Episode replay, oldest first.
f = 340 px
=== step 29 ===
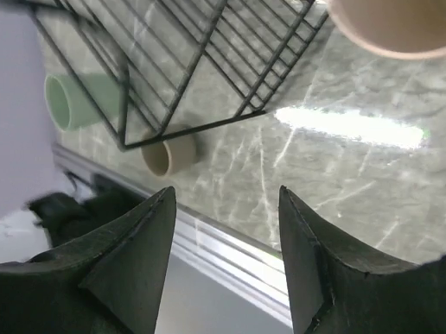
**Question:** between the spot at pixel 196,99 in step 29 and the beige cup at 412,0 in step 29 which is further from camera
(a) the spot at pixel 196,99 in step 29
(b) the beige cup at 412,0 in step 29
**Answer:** (a) the spot at pixel 196,99 in step 29

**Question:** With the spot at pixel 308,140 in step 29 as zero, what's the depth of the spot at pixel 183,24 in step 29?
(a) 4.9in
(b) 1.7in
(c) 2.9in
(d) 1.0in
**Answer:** (c) 2.9in

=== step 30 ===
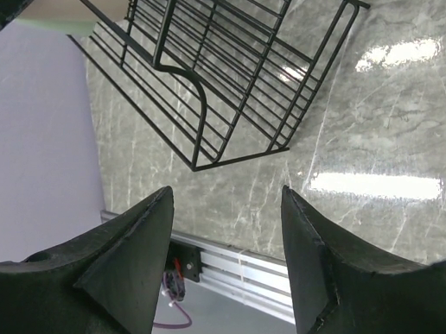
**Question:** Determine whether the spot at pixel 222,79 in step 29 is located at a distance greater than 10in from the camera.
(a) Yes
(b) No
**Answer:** (a) Yes

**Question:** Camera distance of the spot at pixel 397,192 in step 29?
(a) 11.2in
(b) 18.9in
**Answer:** (a) 11.2in

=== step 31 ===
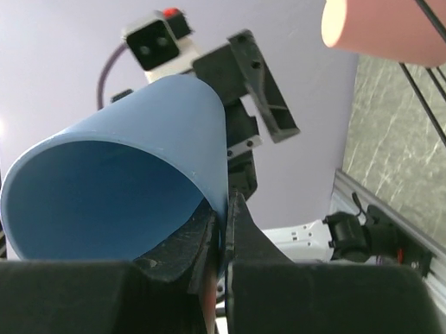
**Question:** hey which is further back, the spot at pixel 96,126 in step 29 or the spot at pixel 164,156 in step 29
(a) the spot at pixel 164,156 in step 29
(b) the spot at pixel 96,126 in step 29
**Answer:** (b) the spot at pixel 96,126 in step 29

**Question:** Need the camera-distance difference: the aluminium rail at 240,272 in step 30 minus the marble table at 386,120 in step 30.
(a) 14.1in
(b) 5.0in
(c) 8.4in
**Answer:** (c) 8.4in

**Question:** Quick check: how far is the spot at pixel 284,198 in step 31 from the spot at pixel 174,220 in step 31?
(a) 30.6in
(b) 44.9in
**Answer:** (a) 30.6in

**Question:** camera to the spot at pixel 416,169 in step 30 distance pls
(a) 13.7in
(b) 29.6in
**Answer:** (a) 13.7in

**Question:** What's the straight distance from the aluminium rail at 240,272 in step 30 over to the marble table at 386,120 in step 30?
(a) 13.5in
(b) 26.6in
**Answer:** (a) 13.5in

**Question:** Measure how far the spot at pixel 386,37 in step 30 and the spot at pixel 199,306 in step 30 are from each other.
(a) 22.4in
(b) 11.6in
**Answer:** (a) 22.4in

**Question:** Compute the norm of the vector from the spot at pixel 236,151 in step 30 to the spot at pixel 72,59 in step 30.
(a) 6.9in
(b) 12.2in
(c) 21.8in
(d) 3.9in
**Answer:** (c) 21.8in

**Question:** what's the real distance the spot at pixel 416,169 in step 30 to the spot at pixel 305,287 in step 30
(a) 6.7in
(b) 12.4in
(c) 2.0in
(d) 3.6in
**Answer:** (b) 12.4in

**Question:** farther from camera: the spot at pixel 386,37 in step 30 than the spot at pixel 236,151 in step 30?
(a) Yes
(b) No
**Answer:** (b) No

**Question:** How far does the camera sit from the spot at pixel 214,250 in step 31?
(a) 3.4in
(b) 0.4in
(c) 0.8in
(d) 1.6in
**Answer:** (a) 3.4in

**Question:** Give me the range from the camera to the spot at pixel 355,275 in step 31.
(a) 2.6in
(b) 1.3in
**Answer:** (b) 1.3in

